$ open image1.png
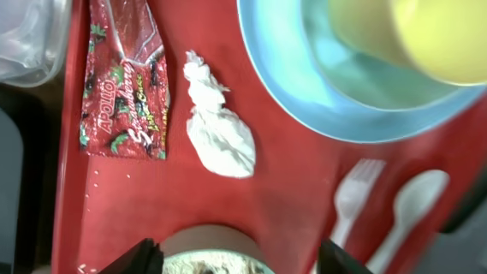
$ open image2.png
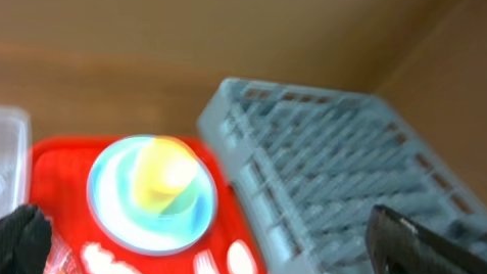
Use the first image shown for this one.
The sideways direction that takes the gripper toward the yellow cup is right.
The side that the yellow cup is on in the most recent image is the left.
